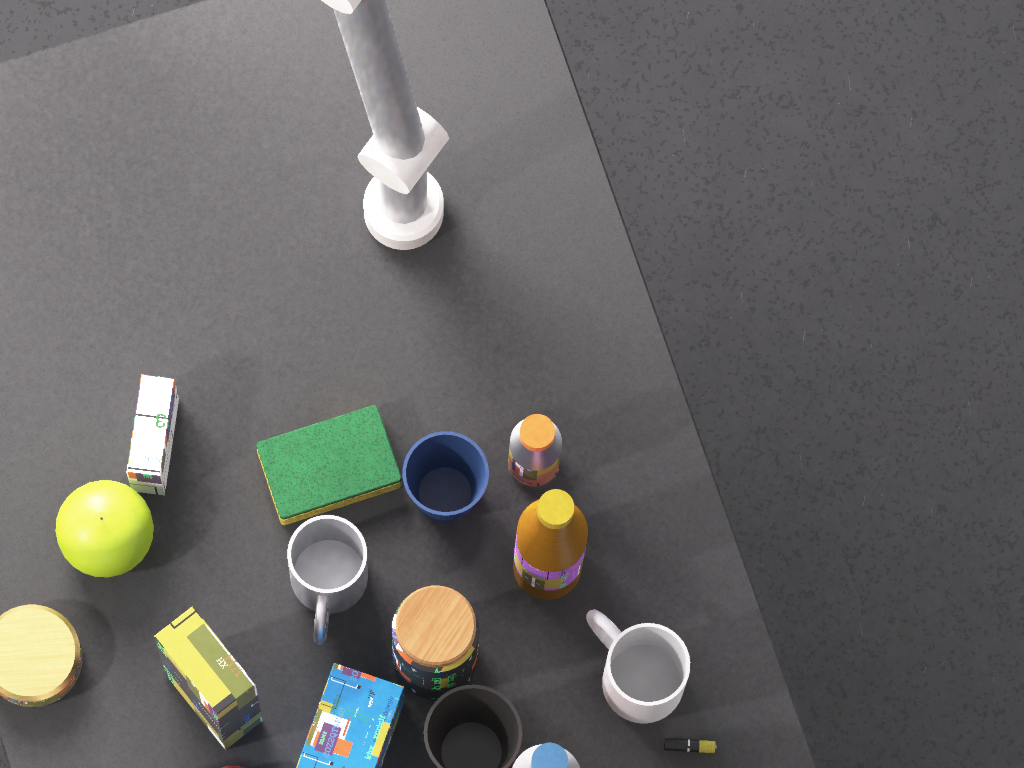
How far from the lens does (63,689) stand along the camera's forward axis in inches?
144.84

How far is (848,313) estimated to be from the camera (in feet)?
14.639

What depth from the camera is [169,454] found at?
3.749m

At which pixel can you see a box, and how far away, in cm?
(209, 677), 354.0 cm

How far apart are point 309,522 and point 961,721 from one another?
96.5 cm

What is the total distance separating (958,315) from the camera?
4464 millimetres

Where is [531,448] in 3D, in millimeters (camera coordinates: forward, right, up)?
(3647, 17, -55)

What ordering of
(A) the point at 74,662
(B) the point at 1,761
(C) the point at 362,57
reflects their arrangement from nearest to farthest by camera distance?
(C) the point at 362,57, (A) the point at 74,662, (B) the point at 1,761

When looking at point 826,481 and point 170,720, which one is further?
point 826,481

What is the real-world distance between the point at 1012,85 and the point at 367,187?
0.995 meters

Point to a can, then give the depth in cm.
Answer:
[37, 656], 368.0 cm

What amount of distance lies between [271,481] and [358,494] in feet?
0.251

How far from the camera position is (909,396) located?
4.441 m

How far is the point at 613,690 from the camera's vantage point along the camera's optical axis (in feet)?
11.958

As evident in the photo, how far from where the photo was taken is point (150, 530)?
3.695 metres

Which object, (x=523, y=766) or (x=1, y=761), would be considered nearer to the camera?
(x=523, y=766)

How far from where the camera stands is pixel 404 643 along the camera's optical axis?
11.716 feet

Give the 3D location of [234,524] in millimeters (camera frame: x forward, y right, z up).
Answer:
(3749, -243, -123)

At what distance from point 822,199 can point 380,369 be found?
852 mm
